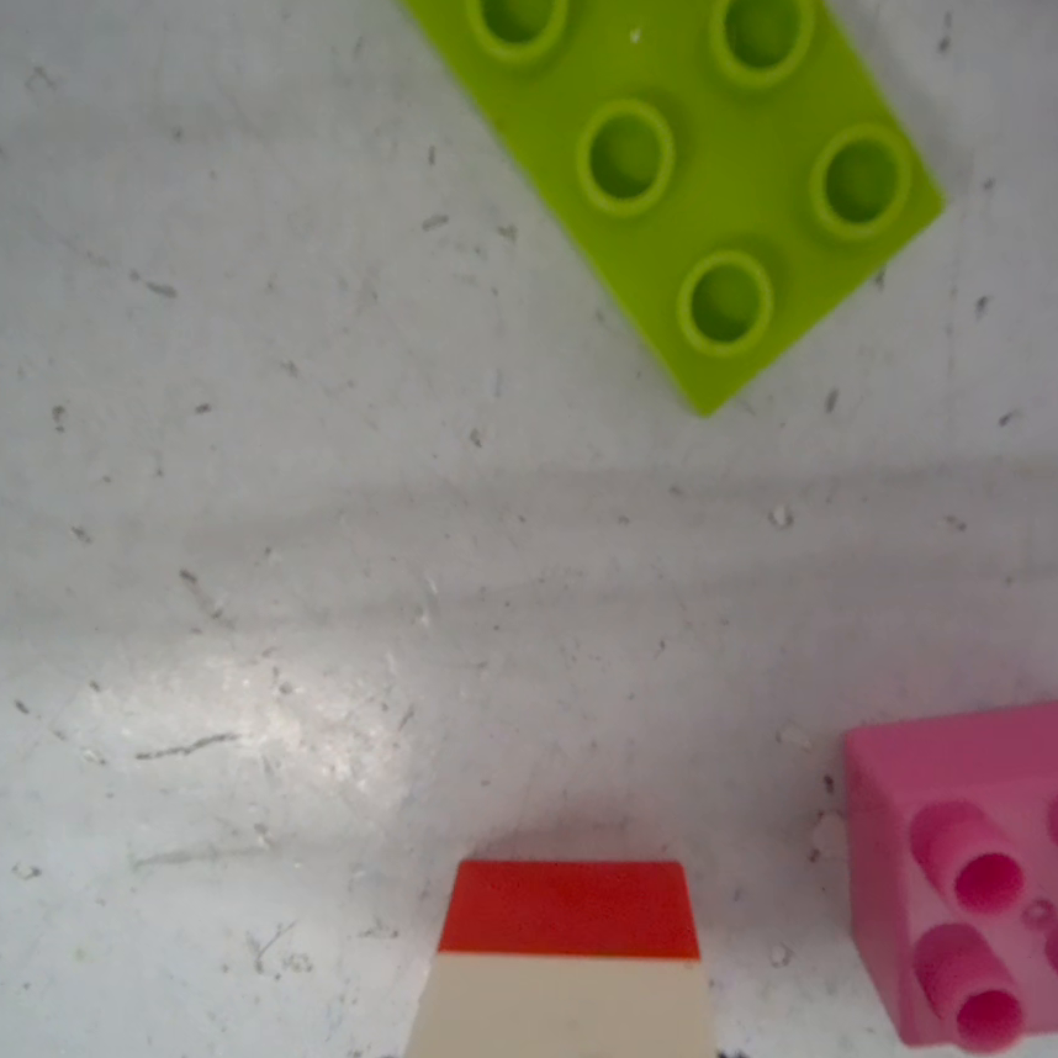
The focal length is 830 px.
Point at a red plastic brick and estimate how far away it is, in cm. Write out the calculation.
Position in the image: (569, 908)
Edge pixels: (448, 911), (692, 911)
Span in the image = 692 - 448 = 244 px
Physical span: about 3.0 cm
Distance from the camera = focal length * physical span / span in the image = 830 * 3.0 / 244 = 10.2 cm
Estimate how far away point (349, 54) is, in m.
0.087
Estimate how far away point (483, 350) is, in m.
0.095
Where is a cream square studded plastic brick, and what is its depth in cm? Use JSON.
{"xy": [569, 1024], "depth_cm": 8.5}
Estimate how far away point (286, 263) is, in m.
0.093
